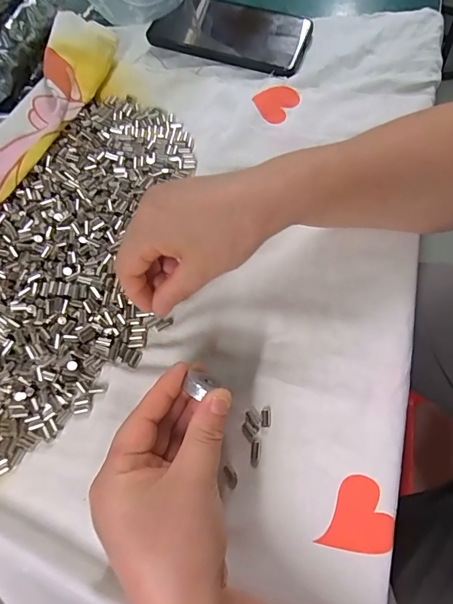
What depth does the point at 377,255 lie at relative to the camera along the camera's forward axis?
0.996 feet

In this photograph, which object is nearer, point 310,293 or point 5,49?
point 310,293

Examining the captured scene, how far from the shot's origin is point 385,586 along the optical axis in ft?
0.770

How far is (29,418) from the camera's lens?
30.0cm

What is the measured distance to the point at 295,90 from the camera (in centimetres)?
37.7

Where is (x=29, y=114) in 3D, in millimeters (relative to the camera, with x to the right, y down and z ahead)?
(-173, -168, 372)

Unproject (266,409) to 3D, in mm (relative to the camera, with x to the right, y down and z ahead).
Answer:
(29, 73, 279)

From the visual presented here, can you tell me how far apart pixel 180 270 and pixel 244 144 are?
0.574ft

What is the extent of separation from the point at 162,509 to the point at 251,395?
0.327ft

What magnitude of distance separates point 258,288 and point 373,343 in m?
0.094

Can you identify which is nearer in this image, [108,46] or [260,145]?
[260,145]

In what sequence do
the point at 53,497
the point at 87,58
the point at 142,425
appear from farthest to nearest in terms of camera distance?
the point at 87,58 → the point at 53,497 → the point at 142,425

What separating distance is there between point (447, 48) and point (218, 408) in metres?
1.505

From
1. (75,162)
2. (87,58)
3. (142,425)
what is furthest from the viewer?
(87,58)

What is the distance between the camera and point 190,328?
310 millimetres

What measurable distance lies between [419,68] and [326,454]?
36.7 cm

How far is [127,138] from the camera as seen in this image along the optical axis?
0.380 meters

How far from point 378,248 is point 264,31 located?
0.270 metres

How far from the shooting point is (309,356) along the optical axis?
0.288m

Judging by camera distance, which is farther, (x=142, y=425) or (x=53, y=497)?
(x=53, y=497)

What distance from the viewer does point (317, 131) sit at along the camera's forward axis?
36.2 centimetres

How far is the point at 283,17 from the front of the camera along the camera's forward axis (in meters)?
0.404

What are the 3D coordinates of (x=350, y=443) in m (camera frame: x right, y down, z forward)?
(0.082, 0.092, 0.261)
